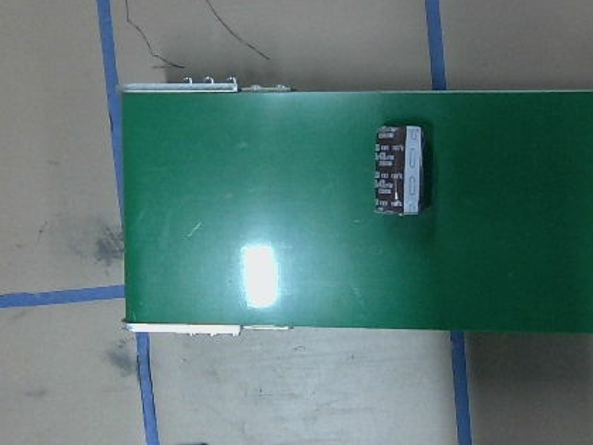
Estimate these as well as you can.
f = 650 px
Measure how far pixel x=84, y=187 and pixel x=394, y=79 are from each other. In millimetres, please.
250 mm
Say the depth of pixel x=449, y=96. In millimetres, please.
398 mm
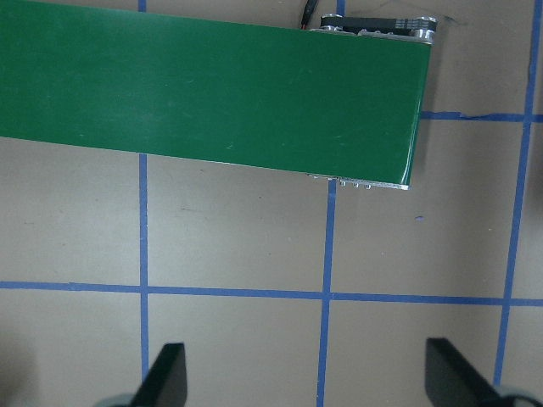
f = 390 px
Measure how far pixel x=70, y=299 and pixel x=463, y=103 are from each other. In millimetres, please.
577 mm
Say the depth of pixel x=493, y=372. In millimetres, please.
536 mm
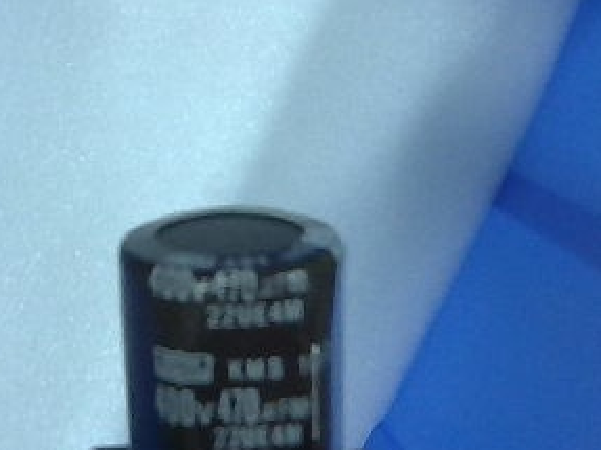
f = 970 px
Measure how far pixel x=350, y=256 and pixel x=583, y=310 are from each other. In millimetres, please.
69 mm
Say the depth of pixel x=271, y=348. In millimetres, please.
132 mm
